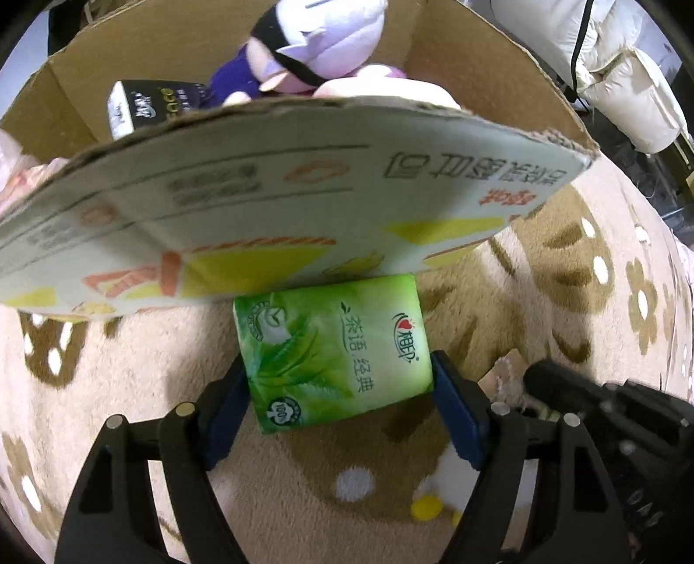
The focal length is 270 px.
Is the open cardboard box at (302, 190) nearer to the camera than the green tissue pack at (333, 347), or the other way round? The open cardboard box
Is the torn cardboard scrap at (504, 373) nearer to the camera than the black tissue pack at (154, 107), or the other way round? The black tissue pack
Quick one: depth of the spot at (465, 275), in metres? 0.149 m
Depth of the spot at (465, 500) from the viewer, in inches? 4.3 in
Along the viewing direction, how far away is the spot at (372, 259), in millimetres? 102 mm
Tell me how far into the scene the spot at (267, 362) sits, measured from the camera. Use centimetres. 8.8 cm
